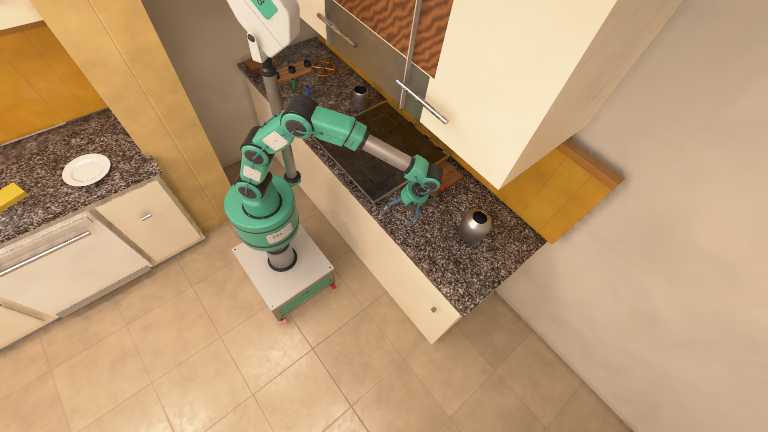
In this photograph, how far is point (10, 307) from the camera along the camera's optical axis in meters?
1.970

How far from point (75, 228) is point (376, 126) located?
1.778 meters

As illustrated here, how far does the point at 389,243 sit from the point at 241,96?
1.741 metres

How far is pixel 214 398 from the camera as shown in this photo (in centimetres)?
214.1

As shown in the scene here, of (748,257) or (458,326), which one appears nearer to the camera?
(748,257)

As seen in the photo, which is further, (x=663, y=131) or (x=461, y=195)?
(x=461, y=195)

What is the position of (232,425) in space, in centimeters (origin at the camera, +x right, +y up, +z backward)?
(-92.3, -127.6, -207.5)

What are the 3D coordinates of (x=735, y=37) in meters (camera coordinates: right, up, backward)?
(1.020, 0.518, -0.988)

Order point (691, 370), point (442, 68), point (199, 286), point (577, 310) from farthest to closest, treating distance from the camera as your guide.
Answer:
point (199, 286)
point (577, 310)
point (691, 370)
point (442, 68)

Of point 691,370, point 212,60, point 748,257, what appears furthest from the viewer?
point 212,60

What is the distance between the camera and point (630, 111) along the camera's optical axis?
129.9cm

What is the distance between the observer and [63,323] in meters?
2.294

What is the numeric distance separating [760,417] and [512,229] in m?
1.319

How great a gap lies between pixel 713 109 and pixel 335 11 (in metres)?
1.381

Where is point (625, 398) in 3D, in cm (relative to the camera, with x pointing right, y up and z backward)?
(151.9, -114.8, -214.3)

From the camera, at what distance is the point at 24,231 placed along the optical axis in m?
1.700

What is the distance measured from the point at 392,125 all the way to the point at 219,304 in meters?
1.758

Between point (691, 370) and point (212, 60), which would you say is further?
point (212, 60)

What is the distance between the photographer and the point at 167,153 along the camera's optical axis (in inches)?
80.36

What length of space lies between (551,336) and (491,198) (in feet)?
3.838

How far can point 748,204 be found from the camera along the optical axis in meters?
1.162

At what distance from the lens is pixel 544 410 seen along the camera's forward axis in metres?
2.267

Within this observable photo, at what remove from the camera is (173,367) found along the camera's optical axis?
221.2 cm
